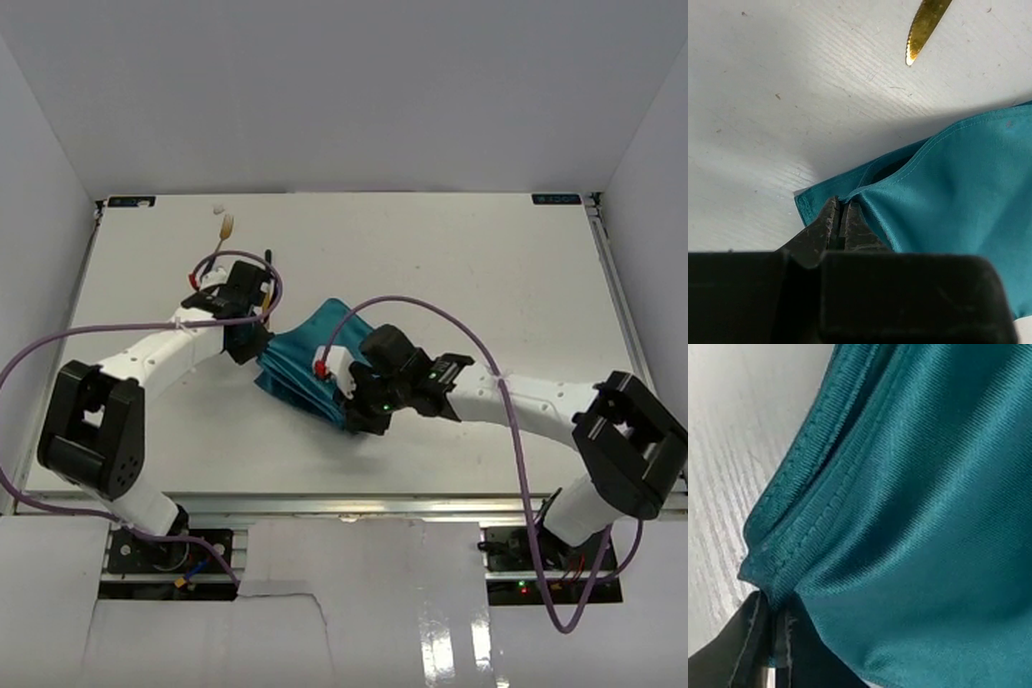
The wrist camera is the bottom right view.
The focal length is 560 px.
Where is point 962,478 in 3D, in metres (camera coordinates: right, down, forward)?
(0.030, -0.011, 0.168)

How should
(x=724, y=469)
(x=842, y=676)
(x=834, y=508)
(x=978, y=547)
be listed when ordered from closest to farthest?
(x=842, y=676), (x=834, y=508), (x=978, y=547), (x=724, y=469)

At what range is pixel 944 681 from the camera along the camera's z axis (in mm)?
180

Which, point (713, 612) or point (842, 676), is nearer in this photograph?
point (842, 676)

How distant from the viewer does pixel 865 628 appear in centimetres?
16.9

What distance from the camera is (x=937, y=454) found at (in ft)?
0.55

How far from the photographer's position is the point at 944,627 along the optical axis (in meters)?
0.18

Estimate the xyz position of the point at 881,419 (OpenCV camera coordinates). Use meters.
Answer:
(0.006, -0.027, 0.159)

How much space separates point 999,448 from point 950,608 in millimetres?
50

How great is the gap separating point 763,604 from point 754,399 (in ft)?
0.29

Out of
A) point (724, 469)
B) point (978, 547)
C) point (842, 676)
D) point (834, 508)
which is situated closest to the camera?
point (842, 676)

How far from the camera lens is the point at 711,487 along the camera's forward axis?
0.648 ft

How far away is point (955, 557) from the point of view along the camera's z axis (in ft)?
0.57

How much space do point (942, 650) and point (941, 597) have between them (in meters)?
0.02

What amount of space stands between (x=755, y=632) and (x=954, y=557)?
8.1 centimetres

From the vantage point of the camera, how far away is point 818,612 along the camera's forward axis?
0.516ft

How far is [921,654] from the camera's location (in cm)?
17.7

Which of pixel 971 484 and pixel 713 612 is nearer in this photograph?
pixel 971 484

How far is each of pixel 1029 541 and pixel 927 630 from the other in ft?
0.14

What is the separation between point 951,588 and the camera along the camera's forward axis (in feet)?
0.57

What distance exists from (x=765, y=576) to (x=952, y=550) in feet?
0.20

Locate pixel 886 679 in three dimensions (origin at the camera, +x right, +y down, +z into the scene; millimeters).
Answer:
(9, 53, 179)

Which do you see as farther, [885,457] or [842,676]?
[885,457]
